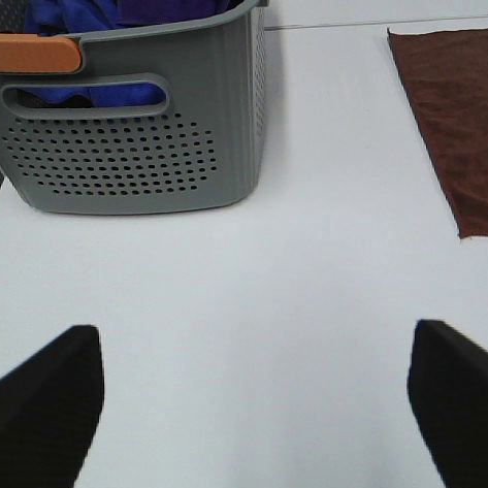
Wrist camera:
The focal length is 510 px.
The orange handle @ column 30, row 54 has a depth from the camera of 33.5 cm.
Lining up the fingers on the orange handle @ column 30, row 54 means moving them 14.2 cm to the left and 5.8 cm up.
